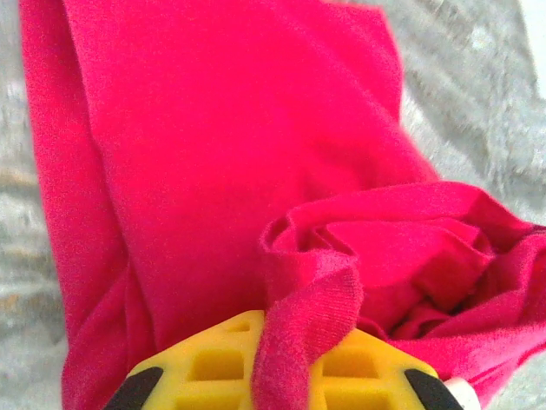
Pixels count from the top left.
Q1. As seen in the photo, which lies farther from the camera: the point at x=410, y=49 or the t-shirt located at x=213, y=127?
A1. point at x=410, y=49

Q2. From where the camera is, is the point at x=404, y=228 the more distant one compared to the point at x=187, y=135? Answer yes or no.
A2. no

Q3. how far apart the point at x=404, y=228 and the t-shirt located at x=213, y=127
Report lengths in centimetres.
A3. 9.5

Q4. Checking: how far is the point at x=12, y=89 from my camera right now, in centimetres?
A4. 14.0

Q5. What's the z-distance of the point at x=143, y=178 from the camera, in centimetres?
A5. 14.1

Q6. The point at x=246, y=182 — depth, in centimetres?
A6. 15.6

